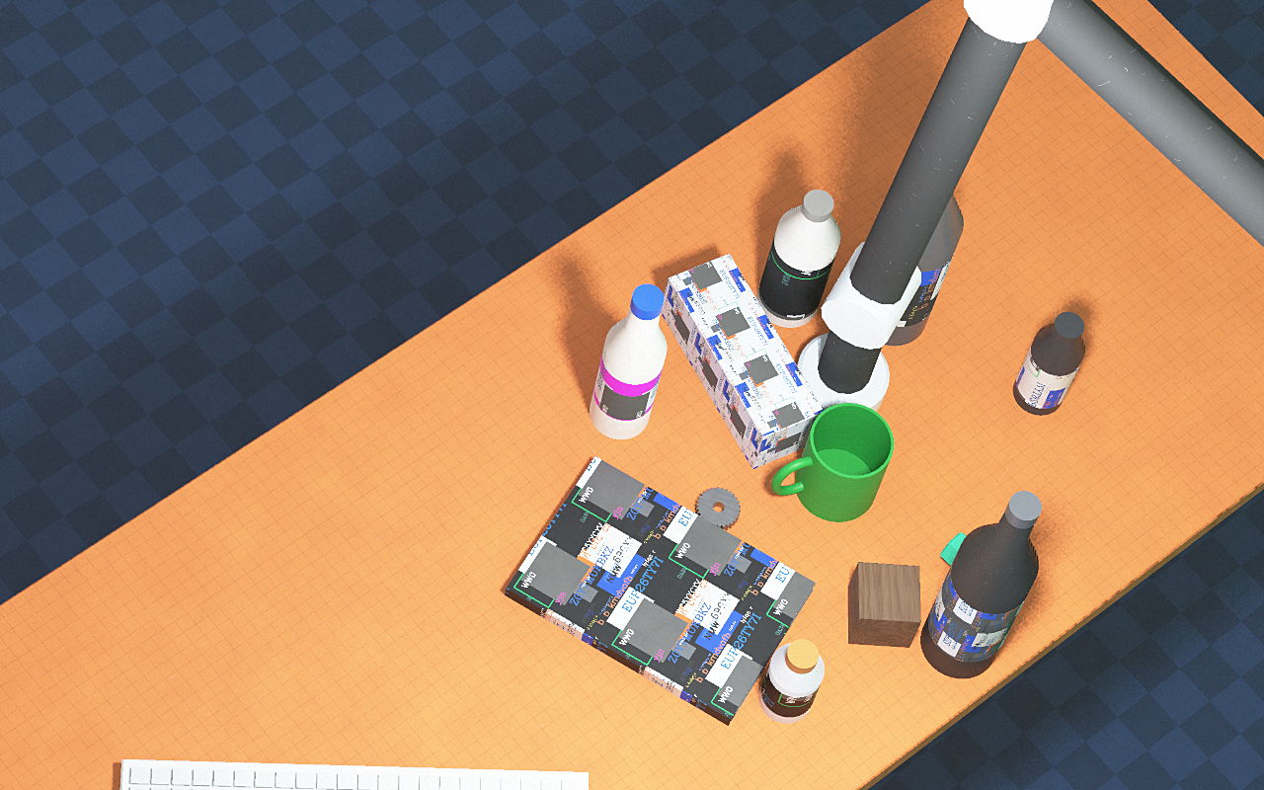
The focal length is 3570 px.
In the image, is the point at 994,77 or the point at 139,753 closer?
the point at 994,77

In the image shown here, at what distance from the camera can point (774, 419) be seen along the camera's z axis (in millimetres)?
3483

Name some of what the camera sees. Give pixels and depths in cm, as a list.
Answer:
- bottle (630,367): 340.6 cm
- book (661,590): 343.9 cm

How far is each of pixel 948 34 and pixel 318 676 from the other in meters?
1.010

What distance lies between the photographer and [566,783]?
3.332 m

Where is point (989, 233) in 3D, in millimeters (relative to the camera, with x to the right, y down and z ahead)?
(371, -167, 3697)

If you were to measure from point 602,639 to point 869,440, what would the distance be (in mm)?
339

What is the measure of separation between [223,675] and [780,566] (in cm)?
54.9

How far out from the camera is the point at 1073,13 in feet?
9.591

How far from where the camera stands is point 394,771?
3321mm

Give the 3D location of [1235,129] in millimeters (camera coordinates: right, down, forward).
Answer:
(643, -282, 3797)

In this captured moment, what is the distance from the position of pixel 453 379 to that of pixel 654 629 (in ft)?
1.097

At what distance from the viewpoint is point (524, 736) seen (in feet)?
11.051

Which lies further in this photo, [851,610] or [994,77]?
[851,610]

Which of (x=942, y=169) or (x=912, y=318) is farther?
(x=912, y=318)

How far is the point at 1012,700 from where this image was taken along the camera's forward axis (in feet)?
13.660

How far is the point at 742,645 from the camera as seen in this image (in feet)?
11.226

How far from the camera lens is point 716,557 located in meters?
3.463
